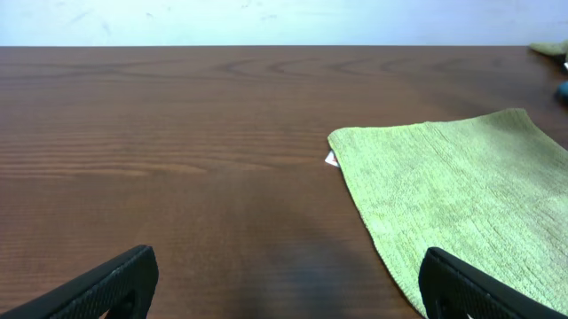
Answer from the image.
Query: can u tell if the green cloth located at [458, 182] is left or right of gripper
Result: The green cloth located at [458, 182]? right.
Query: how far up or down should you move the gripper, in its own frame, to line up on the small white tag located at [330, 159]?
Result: For the arm to point straight at the small white tag located at [330, 159], its up/down shift in the tool frame is 7.8 cm down.
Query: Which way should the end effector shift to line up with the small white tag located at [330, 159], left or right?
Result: It's right for the small white tag located at [330, 159].
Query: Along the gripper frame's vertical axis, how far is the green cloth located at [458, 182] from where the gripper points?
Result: The up/down offset of the green cloth located at [458, 182] from the tool axis, in the gripper's frame, is 9.3 cm down.
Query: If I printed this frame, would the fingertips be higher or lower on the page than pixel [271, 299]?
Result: In the frame, the fingertips appear higher than pixel [271, 299].
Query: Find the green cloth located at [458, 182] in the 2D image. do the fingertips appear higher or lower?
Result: The fingertips are lower in the 2D image.
